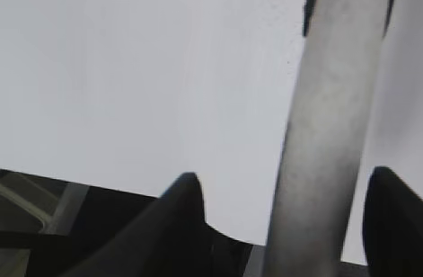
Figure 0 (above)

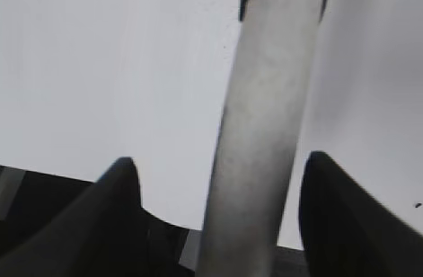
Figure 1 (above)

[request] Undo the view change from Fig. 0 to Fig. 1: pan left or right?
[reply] left
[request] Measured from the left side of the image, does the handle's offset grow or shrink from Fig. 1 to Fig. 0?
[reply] grow
